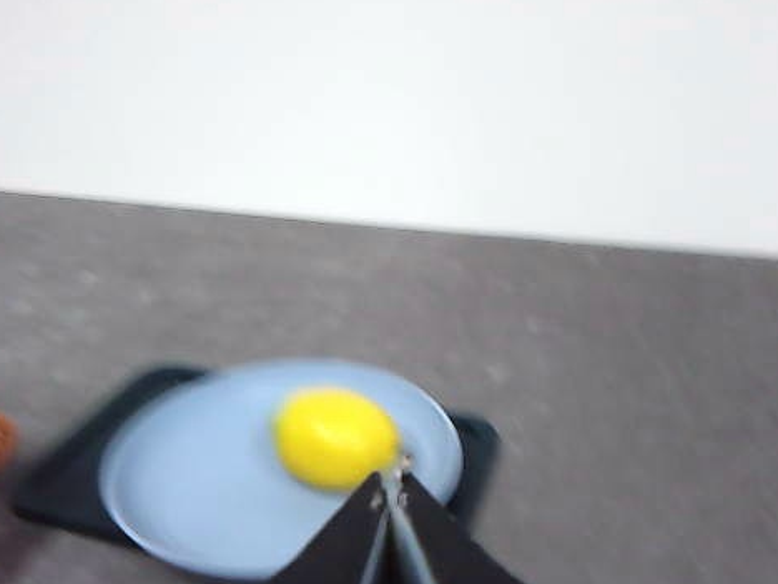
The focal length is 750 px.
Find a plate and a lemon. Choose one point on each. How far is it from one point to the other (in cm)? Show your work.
Plate: at (187, 489), depth ≈ 44.0 cm
Lemon: at (336, 433), depth ≈ 40.9 cm
Gap across the image ≈ 9.7 cm
Depth gap = 44.0 − 40.9 = 3.1 cm
Distance = √(gap across the image² + depth gap²) = √(9.7² + 3.1²) = 10.2 cm
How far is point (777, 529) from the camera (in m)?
0.422
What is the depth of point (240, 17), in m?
0.767
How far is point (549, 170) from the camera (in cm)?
76.0
